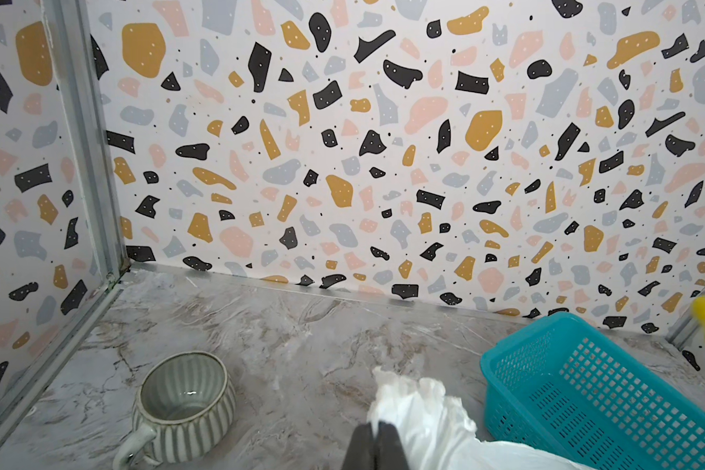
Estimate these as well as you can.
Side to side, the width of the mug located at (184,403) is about 9.2 cm.
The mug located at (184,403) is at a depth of 42.6 cm.
